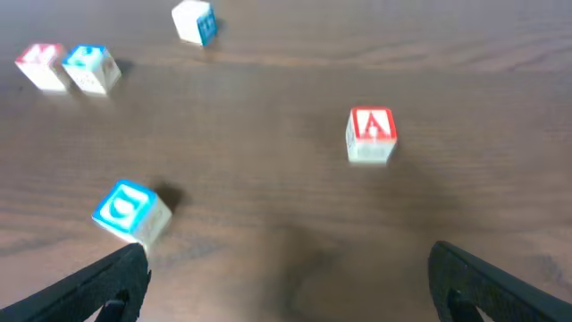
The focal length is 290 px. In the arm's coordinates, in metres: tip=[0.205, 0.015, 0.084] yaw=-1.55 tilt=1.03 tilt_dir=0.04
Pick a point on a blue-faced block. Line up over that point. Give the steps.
Blue-faced block: at (130, 213)
Going straight down, the gripper lands at: (288, 307)
Offset right in the image ≈ -0.096 m
Offset up in the image ≈ 0.047 m
Image right, in the arm's axes = (cos(yaw), sin(yaw)) = (cos(-1.55), sin(-1.55)) = (0.021, -1.000)
Image up, in the arm's axes = (-sin(yaw), cos(yaw)) = (1.000, 0.021)
Move = offset right · image right + offset up · image up = -0.096 · (0.021, -1.000) + 0.047 · (1.000, 0.021) = (0.045, 0.097) m
New position = tip + move = (0.205, 0.015) + (0.045, 0.097) = (0.250, 0.112) m
Distance to move = √(0.045² + 0.097²) = 0.107 m
Lined up to begin with (within 0.02 m)? 0.107 ≥ 0.02, so no
